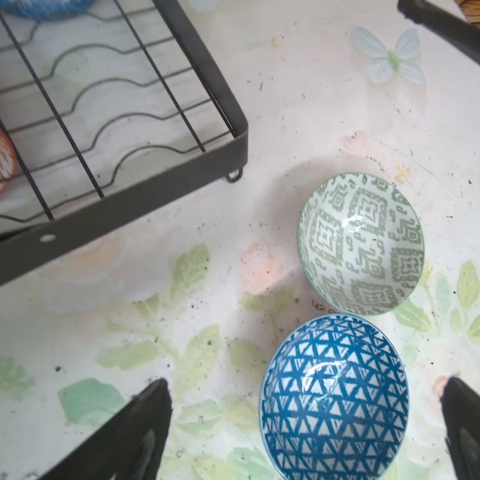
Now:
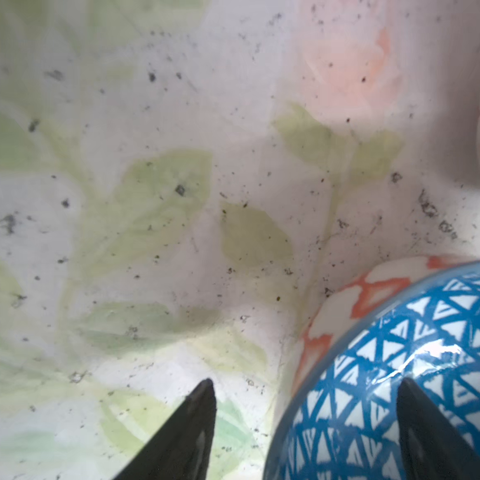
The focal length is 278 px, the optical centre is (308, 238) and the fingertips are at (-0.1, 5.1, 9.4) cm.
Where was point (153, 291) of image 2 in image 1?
[206, 393]
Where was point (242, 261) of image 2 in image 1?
[241, 364]
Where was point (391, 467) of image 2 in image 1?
[349, 450]
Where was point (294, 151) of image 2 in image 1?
[249, 309]
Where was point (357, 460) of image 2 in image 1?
[329, 451]
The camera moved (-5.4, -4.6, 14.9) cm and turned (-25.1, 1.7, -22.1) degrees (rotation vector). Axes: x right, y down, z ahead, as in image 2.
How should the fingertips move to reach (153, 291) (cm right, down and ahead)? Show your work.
Same point in image 1: (206, 393)
Lens distortion: small, but non-square pixels can throw off triangulation
Depth by eye ~ 10.6 cm
Right of the camera = (x - centre x) * depth / focal length = (153 - 308) * 10.6 / 278 = -5.9 cm
Down from the camera = (y - centre y) * depth / focal length = (291 - 238) * 10.6 / 278 = 2.0 cm
Offset = (right, down, depth) - fingertips = (-5.9, 2.0, 10.6) - (-0.1, 5.1, 9.4) = (-5.8, -3.1, 1.2) cm
Would closing now pinch that exact spot? no
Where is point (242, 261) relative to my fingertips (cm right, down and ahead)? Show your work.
Same point in image 1: (241, 364)
Lens distortion: small, but non-square pixels can throw off triangulation
Depth by eye ~ 11.2 cm
Right of the camera = (x - centre x) * depth / focal length = (242 - 308) * 11.2 / 278 = -2.7 cm
Down from the camera = (y - centre y) * depth / focal length = (261 - 238) * 11.2 / 278 = 0.9 cm
Offset = (right, down, depth) - fingertips = (-2.7, 0.9, 11.2) - (-0.1, 5.1, 9.4) = (-2.6, -4.2, 1.8) cm
Would closing now pinch that exact spot? no
